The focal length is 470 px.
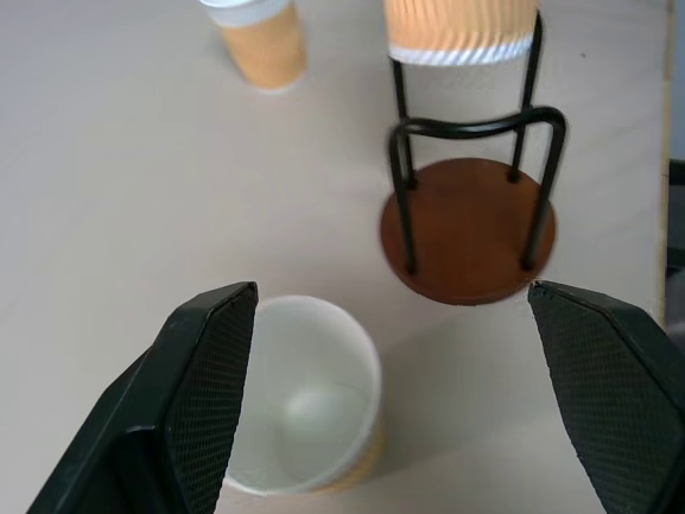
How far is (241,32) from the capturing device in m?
0.343

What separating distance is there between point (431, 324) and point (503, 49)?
0.148 metres

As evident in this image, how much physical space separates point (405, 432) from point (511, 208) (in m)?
0.146

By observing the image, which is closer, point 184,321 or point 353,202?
point 184,321

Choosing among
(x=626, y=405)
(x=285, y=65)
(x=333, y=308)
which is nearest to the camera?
(x=626, y=405)

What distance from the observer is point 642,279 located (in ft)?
0.819

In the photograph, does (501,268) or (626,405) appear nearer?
(626,405)

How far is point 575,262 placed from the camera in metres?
0.263

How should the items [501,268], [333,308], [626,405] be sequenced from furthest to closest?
[501,268] → [333,308] → [626,405]

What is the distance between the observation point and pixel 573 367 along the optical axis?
0.085 m

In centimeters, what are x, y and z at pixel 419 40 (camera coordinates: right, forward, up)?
(2.9, 17.6, 8.2)

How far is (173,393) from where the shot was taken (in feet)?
0.205

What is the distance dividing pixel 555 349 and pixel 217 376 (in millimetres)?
65

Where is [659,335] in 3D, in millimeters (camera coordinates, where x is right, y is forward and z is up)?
(48, 70, -12)

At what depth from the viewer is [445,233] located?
0.284 meters

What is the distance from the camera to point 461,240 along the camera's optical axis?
0.280 m

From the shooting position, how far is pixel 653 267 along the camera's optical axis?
0.252 m

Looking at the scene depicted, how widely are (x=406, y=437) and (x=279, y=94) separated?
0.289m

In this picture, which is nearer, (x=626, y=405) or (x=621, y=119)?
(x=626, y=405)

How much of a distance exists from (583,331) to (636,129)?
0.280 meters

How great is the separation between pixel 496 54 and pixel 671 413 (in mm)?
148

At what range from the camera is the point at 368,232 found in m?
0.303

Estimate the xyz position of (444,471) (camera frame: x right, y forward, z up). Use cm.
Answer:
(4.8, 22.0, -10.2)
